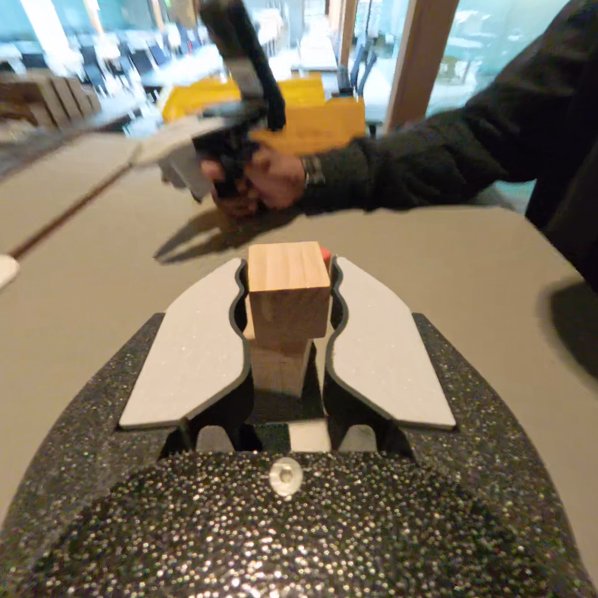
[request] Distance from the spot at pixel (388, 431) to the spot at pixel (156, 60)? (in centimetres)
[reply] 623.8 centimetres
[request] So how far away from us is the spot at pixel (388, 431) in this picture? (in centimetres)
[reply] 6.6 centimetres
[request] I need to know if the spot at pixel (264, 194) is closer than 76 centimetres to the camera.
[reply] yes
